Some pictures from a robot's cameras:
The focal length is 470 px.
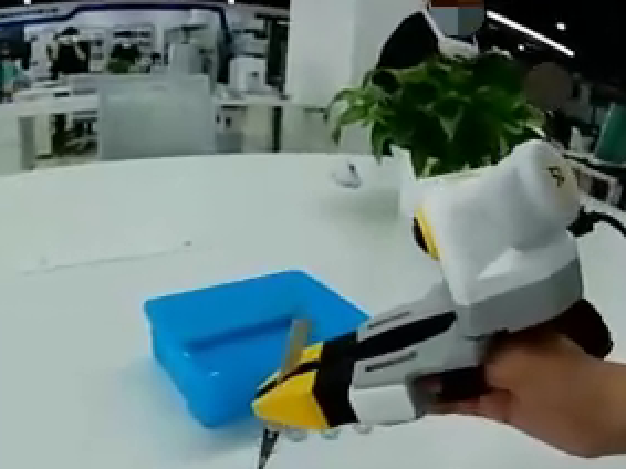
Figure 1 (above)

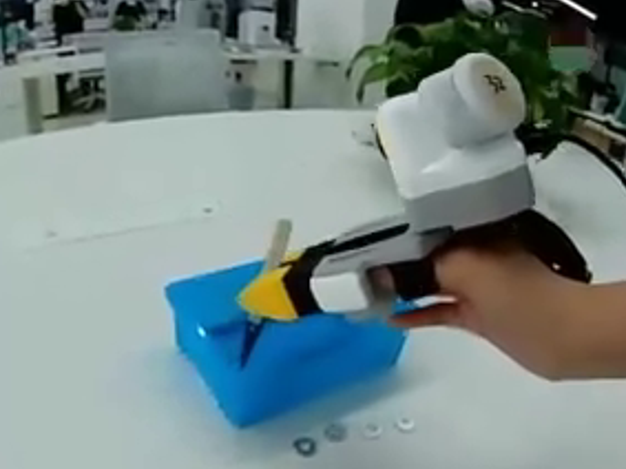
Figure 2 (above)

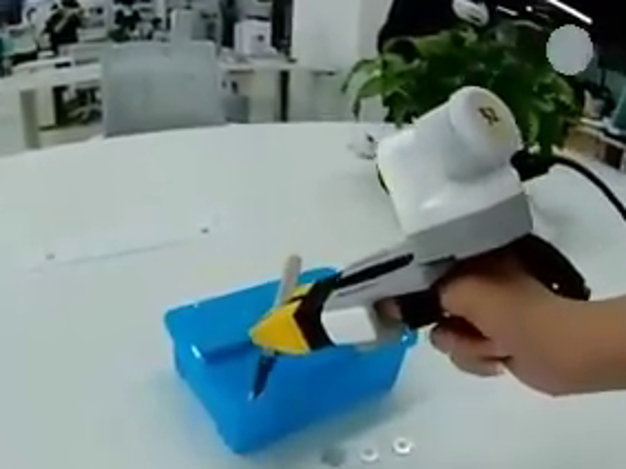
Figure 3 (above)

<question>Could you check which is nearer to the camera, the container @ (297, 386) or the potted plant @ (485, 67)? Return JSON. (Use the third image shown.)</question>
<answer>{"value": "container"}</answer>
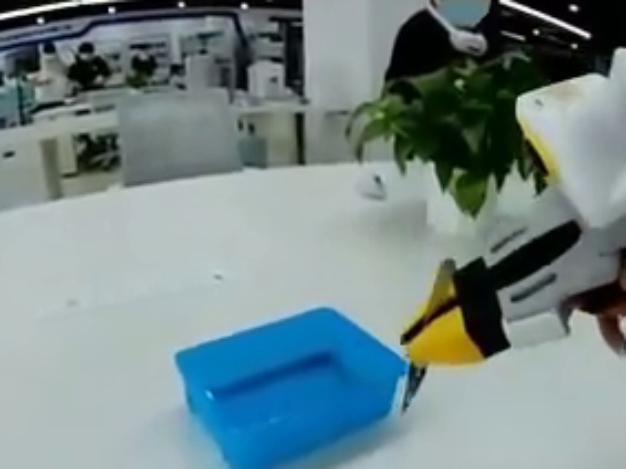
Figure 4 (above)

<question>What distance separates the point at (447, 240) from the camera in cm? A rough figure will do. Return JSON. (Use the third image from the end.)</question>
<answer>{"value_cm": 22}</answer>
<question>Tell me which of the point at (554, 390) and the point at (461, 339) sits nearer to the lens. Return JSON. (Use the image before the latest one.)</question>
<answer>{"value": "point at (554, 390)"}</answer>
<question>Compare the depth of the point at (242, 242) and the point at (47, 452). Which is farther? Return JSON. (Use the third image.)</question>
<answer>{"value": "point at (242, 242)"}</answer>
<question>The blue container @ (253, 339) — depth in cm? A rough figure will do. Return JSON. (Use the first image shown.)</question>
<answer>{"value_cm": 43}</answer>
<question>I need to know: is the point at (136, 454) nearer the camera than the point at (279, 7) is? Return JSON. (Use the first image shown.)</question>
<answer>{"value": true}</answer>
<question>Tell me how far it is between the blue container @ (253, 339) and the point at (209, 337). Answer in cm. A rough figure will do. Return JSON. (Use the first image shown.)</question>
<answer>{"value_cm": 4}</answer>
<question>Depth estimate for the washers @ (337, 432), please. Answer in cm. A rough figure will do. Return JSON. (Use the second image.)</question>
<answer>{"value_cm": 30}</answer>
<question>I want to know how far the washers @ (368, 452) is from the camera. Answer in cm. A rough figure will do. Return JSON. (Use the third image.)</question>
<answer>{"value_cm": 31}</answer>
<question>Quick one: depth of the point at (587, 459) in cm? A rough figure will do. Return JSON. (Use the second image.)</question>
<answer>{"value_cm": 30}</answer>
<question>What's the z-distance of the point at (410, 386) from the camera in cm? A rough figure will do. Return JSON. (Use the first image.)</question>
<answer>{"value_cm": 20}</answer>
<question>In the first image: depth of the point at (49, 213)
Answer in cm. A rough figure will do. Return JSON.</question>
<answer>{"value_cm": 69}</answer>
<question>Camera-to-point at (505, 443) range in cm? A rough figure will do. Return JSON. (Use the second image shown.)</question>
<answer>{"value_cm": 31}</answer>
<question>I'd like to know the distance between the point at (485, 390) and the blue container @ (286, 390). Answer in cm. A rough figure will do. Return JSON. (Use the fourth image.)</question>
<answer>{"value_cm": 20}</answer>
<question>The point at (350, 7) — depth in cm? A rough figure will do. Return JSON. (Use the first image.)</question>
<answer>{"value_cm": 285}</answer>
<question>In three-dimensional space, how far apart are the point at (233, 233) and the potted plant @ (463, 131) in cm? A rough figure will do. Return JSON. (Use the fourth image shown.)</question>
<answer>{"value_cm": 41}</answer>
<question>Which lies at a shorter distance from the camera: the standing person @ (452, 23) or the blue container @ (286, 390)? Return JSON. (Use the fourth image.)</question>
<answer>{"value": "blue container"}</answer>
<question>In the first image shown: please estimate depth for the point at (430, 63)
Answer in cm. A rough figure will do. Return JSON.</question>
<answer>{"value_cm": 83}</answer>
